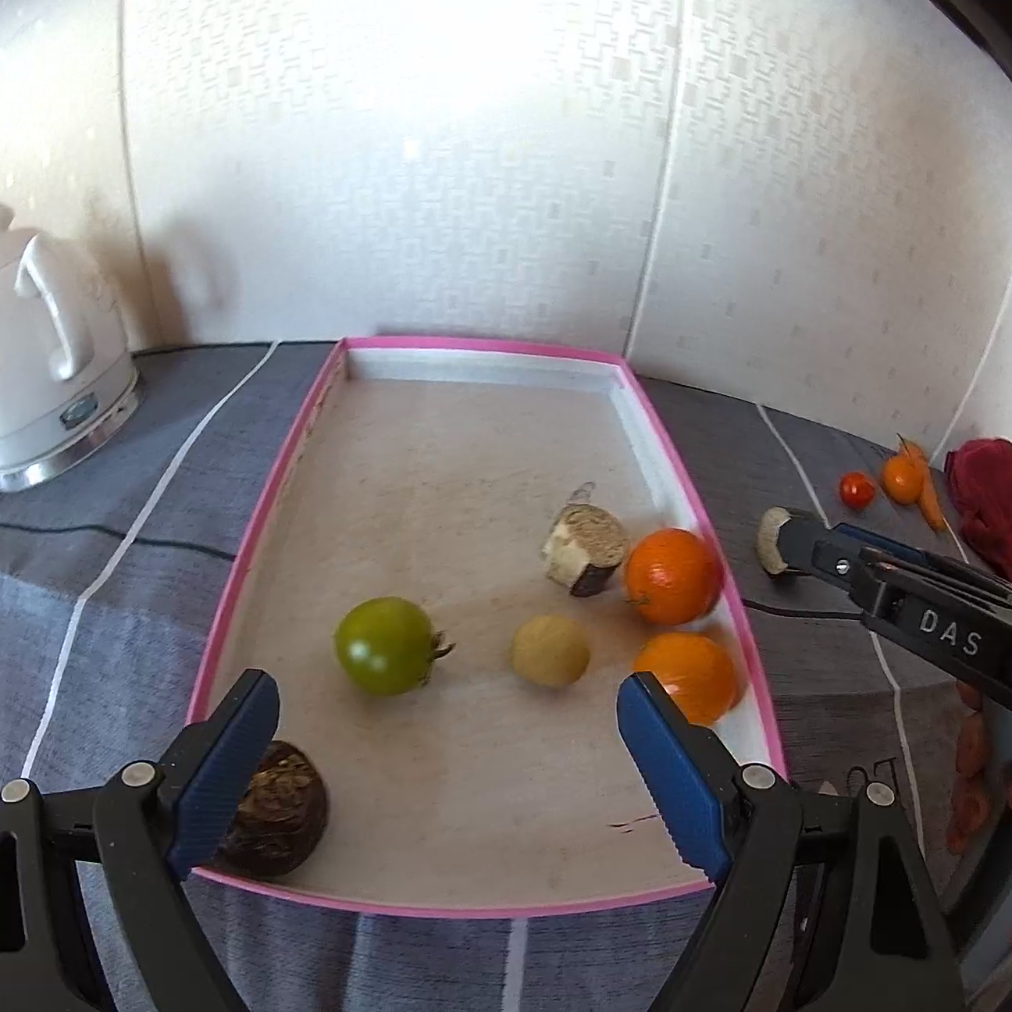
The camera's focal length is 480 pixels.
Query: Looking at the green tomato, how wide is it (mm)?
Result: 32
Query: Quick check: how far is the small pale round fruit @ (548, 646) from the white kettle @ (44, 404) (mm)?
Result: 322
